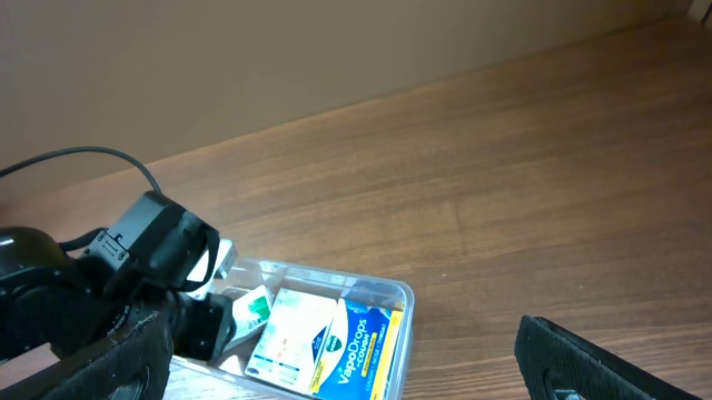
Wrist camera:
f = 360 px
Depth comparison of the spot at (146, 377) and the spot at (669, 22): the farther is the spot at (669, 22).
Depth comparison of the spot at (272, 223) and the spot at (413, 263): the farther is the spot at (272, 223).
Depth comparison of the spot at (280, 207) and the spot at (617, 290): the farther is the spot at (280, 207).
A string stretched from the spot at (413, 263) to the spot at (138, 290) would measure 322 millimeters.
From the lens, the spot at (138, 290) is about 283 millimeters away.
